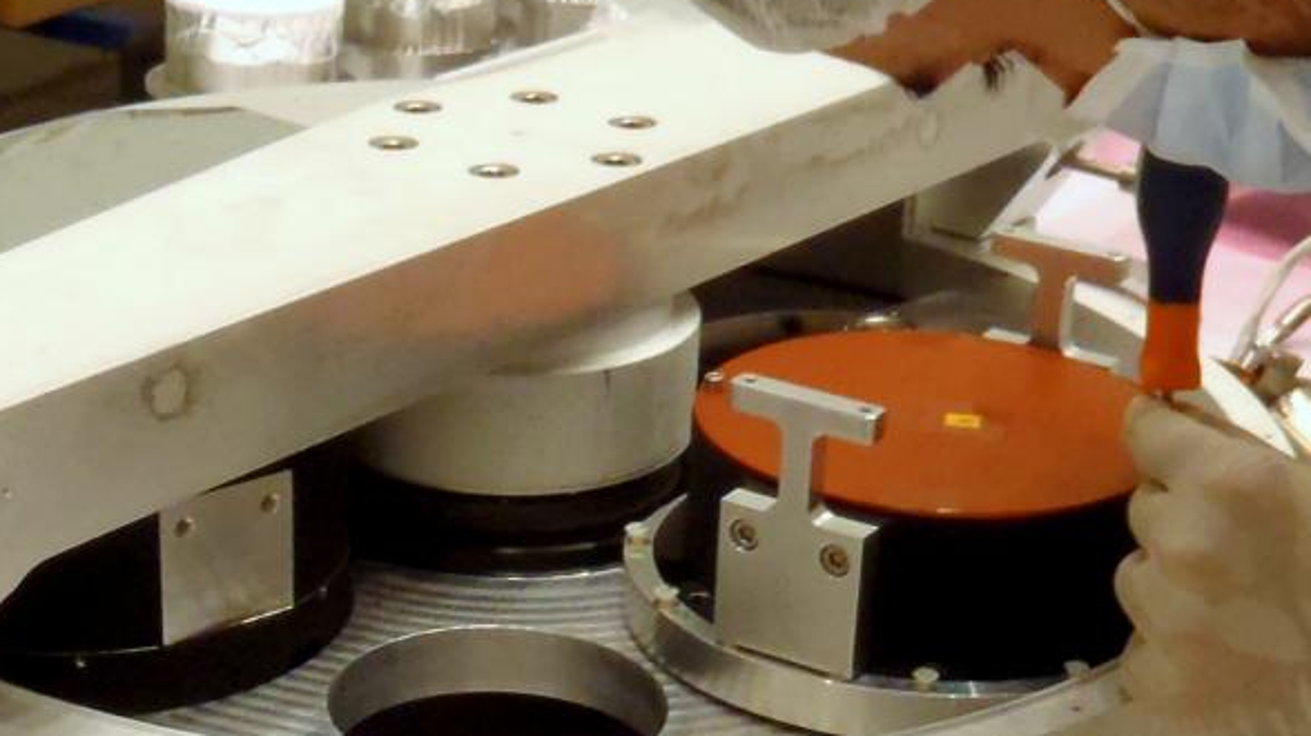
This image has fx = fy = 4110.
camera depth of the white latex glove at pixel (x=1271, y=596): 1.34m
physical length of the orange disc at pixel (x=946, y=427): 0.15m
